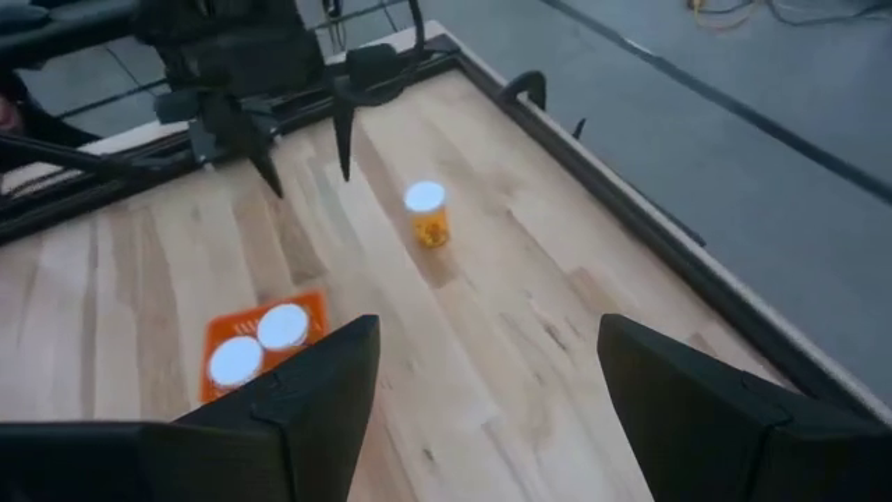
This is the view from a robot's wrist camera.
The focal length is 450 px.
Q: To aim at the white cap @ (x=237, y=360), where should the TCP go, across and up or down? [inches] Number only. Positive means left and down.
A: [7.5, 6.5]
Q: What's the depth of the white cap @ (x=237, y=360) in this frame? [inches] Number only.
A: 15.1
